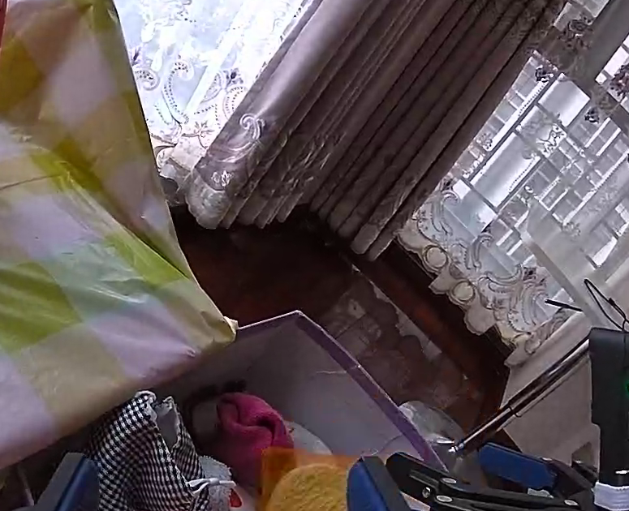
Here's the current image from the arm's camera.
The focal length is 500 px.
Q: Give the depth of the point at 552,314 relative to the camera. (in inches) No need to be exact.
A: 72 in
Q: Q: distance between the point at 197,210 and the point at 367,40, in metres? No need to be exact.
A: 0.68 m
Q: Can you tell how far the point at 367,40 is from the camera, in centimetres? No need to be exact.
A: 123 cm
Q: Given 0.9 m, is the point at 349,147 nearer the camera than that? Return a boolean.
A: false
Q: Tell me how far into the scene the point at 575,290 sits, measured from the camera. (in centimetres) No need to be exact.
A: 87 cm
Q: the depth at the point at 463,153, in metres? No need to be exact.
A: 1.88 m
